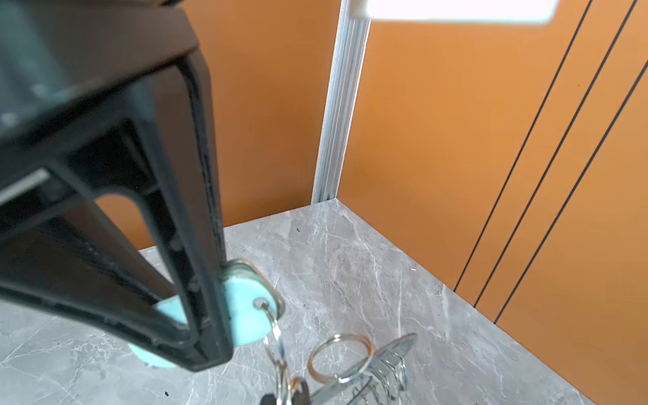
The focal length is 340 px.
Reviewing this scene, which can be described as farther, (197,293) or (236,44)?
(236,44)

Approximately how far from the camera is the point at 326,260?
62.4 centimetres

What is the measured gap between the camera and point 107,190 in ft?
0.19

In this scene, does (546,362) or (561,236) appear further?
(546,362)

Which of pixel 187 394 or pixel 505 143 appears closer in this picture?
pixel 187 394

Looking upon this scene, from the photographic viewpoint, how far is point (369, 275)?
61.0 cm

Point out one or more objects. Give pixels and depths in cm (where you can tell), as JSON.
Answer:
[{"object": "split ring", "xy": [282, 374]}, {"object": "mint tag", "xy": [244, 313], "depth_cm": 9.7}]

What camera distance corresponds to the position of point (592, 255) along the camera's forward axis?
0.46 m

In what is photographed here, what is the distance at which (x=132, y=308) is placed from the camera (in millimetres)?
87

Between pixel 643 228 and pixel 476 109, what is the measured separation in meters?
0.23

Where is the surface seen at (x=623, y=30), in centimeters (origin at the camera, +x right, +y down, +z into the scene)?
(30.8, -16.7, 40.6)

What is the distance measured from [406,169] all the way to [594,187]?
26.9cm

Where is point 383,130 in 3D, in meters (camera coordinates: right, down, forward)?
(0.107, -0.127, 0.675)

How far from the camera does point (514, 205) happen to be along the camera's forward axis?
52.0 centimetres

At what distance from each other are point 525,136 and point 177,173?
0.53 meters

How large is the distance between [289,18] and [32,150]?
23.77 inches

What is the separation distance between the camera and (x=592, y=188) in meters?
0.45

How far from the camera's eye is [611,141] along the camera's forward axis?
0.43m
